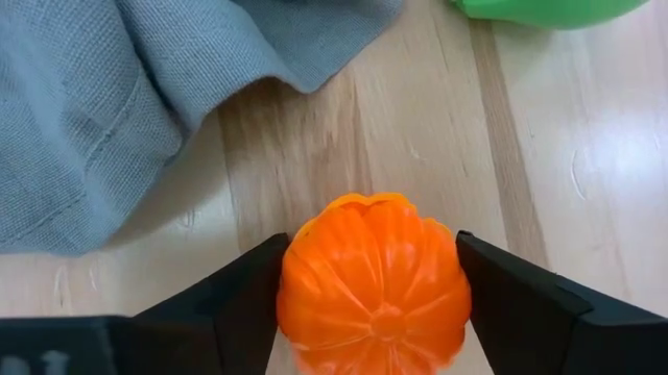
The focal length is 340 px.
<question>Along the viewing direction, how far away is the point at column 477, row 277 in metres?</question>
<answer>Close to 0.089m.</answer>
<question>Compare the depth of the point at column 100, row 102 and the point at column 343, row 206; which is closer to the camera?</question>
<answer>The point at column 100, row 102 is the nearer one.</answer>
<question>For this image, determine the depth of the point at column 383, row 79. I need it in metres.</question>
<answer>Approximately 0.111m.</answer>
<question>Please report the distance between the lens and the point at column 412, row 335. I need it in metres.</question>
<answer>Looks like 0.075m.</answer>
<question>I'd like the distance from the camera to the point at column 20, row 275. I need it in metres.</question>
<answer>It's 0.102m away.</answer>
